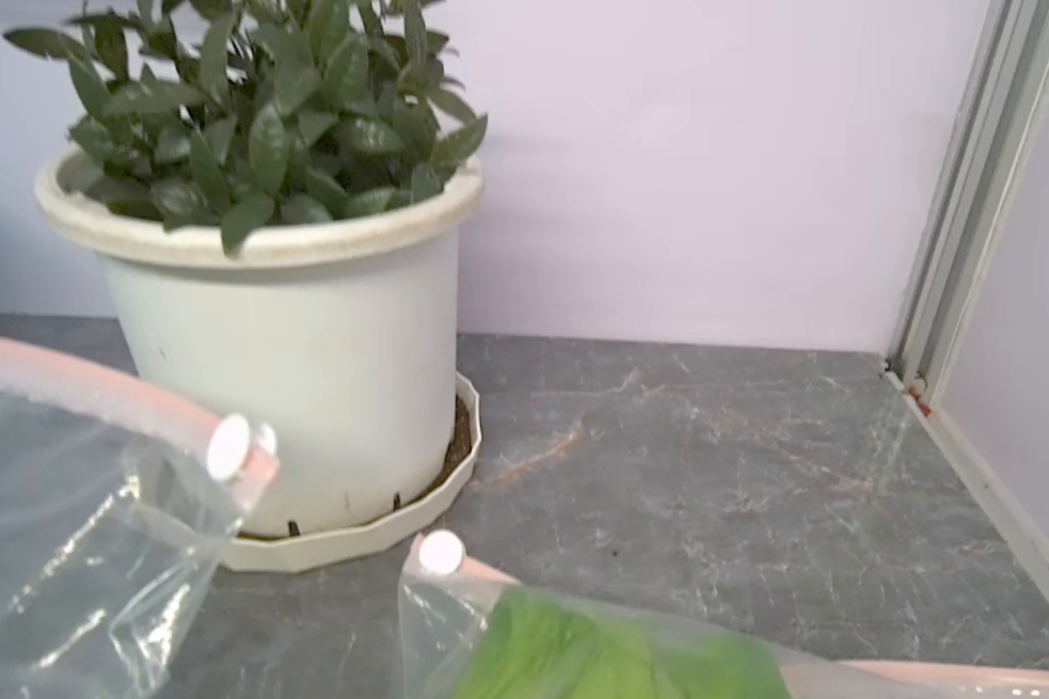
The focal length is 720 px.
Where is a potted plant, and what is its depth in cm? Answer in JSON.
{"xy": [261, 183], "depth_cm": 24.5}
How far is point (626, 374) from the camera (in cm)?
47.5
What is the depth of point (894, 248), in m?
0.509
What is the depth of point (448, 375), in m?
0.347
